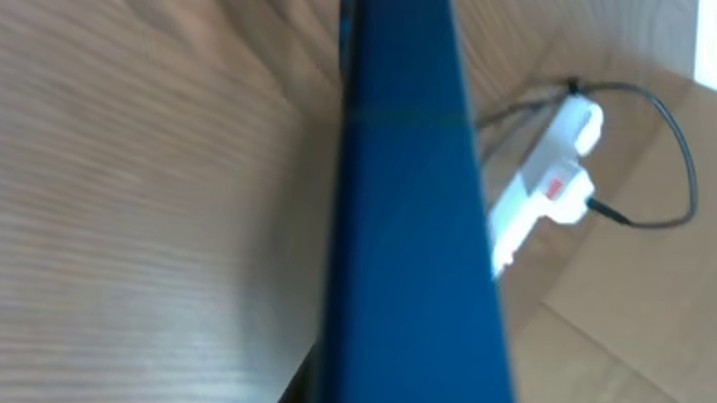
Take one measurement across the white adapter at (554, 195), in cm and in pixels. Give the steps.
Real size ≈ 6.6 cm
Opposite edges: (519, 171), (582, 214)
Size in pixels = √((582 − 519)² + (214 − 171)²) = 76 px
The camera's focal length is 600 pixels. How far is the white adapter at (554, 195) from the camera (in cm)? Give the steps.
Distance from the camera = focal length × real size ÷ size in pixels = 600 × 6.6 ÷ 76 = 52.1 cm
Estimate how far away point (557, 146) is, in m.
0.52
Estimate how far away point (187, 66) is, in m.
0.22
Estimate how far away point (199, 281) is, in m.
0.29
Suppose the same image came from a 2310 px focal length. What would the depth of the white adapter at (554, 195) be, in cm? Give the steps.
Distance from the camera = focal length × real size ÷ size in pixels = 2310 × 6.6 ÷ 76 = 200.6 cm
